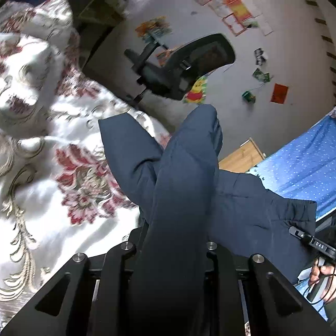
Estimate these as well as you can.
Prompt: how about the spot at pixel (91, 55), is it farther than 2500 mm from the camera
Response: no

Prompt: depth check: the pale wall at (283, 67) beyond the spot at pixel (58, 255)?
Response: yes

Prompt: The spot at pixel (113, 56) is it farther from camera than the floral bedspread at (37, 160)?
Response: yes

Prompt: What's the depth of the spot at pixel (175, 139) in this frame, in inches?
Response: 5.4 in

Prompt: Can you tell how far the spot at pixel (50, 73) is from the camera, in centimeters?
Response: 21.7 cm

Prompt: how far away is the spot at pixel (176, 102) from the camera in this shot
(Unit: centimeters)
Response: 186.9 cm

